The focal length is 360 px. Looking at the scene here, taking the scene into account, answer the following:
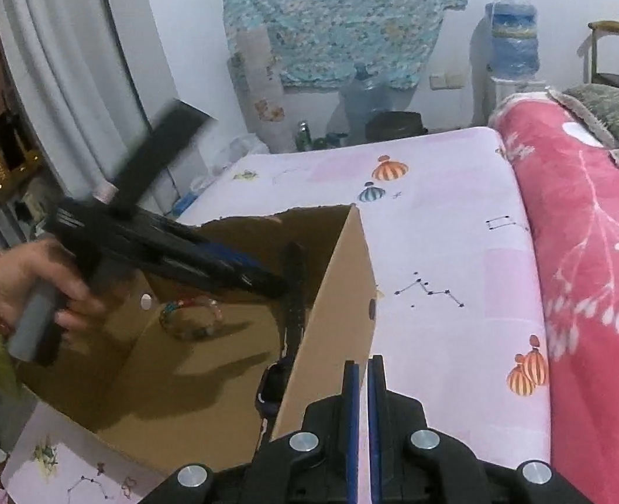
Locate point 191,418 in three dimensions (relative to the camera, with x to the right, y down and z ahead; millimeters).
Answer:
(-115, 151, 298)

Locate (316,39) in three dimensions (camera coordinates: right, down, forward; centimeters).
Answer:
(-0.1, -118.3, 176.0)

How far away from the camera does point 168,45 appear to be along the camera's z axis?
4.810 feet

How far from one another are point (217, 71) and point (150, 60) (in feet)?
1.427

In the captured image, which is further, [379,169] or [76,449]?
[379,169]

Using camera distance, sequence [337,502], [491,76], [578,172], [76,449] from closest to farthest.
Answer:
1. [337,502]
2. [76,449]
3. [578,172]
4. [491,76]

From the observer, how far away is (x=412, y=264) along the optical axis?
1.225ft

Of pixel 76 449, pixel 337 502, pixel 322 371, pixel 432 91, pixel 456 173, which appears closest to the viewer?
pixel 337 502

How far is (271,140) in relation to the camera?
201.5 centimetres

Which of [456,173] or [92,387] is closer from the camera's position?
[92,387]

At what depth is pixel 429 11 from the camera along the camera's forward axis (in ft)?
4.835

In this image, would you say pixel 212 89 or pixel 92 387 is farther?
pixel 212 89

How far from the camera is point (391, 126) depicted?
5.252 ft

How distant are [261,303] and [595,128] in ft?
1.913

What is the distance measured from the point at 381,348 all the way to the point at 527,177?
32.3cm

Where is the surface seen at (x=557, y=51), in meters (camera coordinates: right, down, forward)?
(1.224, -1.095, 1.327)

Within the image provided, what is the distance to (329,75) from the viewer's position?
1.858 meters

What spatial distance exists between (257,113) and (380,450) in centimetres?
210.8

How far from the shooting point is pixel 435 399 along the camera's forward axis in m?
0.237

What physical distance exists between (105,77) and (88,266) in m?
1.773

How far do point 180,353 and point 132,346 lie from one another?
84 millimetres

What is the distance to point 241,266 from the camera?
0.749ft

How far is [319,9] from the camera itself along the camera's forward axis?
163.6 centimetres
